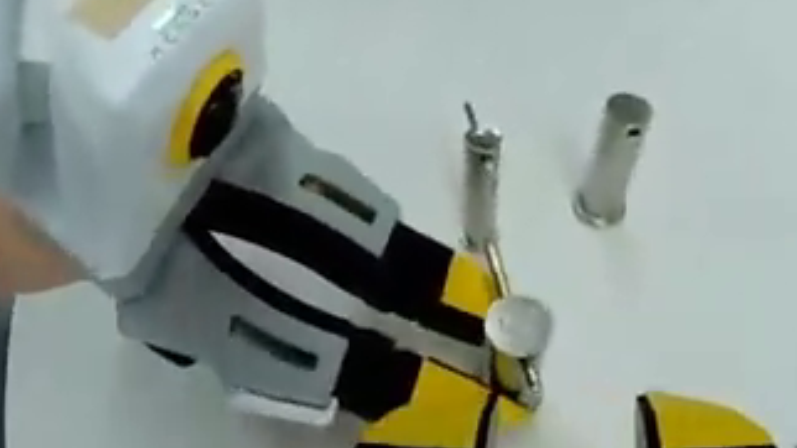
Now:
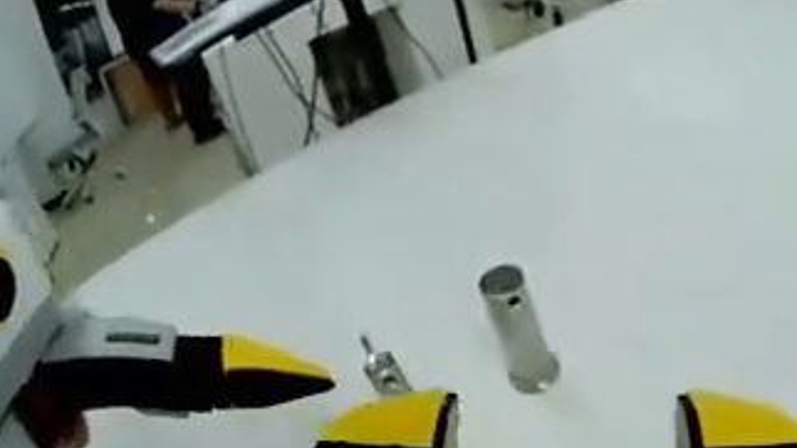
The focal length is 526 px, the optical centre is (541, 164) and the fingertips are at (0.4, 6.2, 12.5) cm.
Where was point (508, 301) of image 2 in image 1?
[628, 130]
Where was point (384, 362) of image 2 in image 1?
[489, 142]
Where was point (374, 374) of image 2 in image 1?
[475, 147]
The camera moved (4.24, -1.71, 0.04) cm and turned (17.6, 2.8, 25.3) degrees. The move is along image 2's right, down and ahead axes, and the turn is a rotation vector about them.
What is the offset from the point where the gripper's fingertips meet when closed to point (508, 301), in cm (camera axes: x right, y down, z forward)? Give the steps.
In image 1: (628, 130)
Lens distortion: small
Without the rotation = (628, 130) rotated by (-17.6, -2.8, -25.3) degrees = (616, 259)
Disparity in x = 616 - 508 = 108 px
Pixels from centre = 616 - 541 = 75 px
Depth = (focal length × move right - pixels from centre × move ahead) / disparity = (526 × 4.24 - 75 × 0.04) / 108 = (2230.24 - 3) / 108 = 2227.24 / 108 = 20.6 cm
Right of the camera = (x - centre x) × depth / focal length = (508 - 541) × 20.6 / 526 = -1.3 cm
Down from the camera = (y - centre y) × depth / focal length = (301 - 164) × 20.6 / 526 = 5.4 cm
Offset = (right, down, depth) - fingertips = (-1.3, 5.4, 20.6) - (0.4, 6.2, 12.5) = (-1.7, -0.8, 8.1) cm
Between the fingers? no
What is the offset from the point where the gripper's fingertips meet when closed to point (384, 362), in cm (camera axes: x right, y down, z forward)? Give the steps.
In image 1: (489, 142)
Lens distortion: too large to triangulate
Depth ≈ 18.2 cm
Right of the camera ≈ -5.9 cm
Down from the camera ≈ 7.5 cm
Offset = (right, down, depth) - fingertips = (-5.9, 7.5, 18.2) - (0.4, 6.2, 12.5) = (-6.3, 1.3, 5.7) cm
Between the fingers? no
